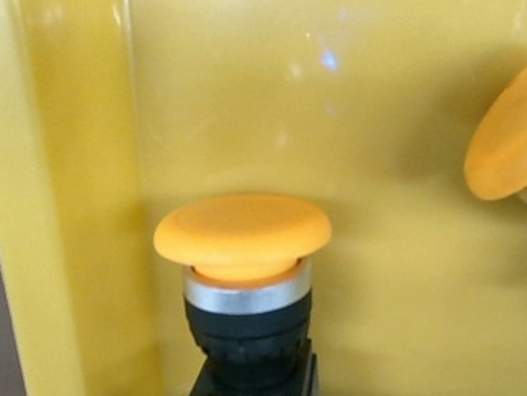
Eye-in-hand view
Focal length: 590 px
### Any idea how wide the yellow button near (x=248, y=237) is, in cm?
4 centimetres

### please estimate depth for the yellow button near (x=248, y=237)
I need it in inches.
5 inches

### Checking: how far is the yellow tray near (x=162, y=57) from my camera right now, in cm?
14 centimetres

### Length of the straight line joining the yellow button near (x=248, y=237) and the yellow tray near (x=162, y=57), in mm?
52 millimetres

